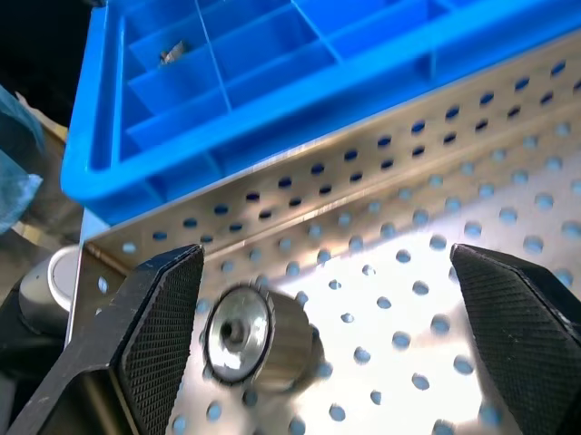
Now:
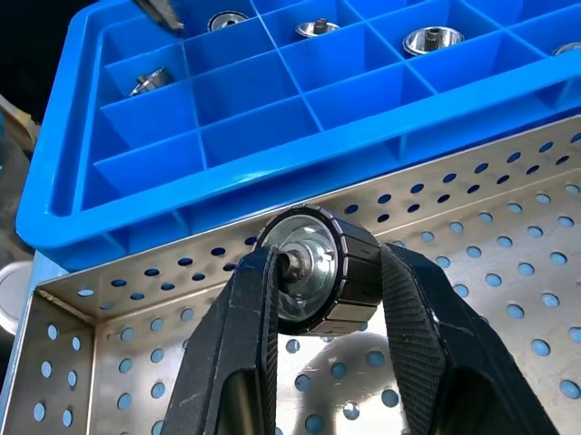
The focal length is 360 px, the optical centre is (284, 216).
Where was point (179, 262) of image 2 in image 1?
[215, 210]
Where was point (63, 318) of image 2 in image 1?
[110, 275]
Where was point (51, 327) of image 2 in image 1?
[100, 280]
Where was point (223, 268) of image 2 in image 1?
[259, 216]
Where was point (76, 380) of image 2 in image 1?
hidden
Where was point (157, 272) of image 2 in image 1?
[195, 222]
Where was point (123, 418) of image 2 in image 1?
hidden
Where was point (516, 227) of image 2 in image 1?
[566, 148]
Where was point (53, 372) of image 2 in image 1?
hidden
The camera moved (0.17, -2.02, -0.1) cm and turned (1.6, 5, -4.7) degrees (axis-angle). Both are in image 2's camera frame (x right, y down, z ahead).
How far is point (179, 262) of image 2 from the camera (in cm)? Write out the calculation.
Same point in image 1: (215, 210)
Lens distortion: small
With the camera's turn undone = (215, 210) rotated by (-1.6, -5, 4.7) degrees = (182, 213)
Disparity in y = 213 − 262 = -49 px
Pixels from centre = 213 − 216 = -3 px
Depth = (focal length × move down − pixels from centre × move ahead) ÷ disparity = (360 × (-2.02) − (-3) × (-0.1)) ÷ (-49) = (-727.2 − 0.3) ÷ (-49) = -727.5 ÷ (-49) = 14.8 cm
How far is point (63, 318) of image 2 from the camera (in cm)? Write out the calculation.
Same point in image 1: (110, 275)
Lens distortion: small
With the camera's turn undone = (110, 275) rotated by (-1.6, -5, 4.7) degrees = (64, 272)
Disparity in y = 272 − 318 = -46 px
Pixels from centre = 272 − 216 = 56 px
Depth = (focal length × move down − pixels from centre × move ahead) ÷ disparity = (360 × (-2.02) − 56 × (-0.1)) ÷ (-46) = (-727.2 − (-5.6)) ÷ (-46) = -721.6 ÷ (-46) = 15.7 cm
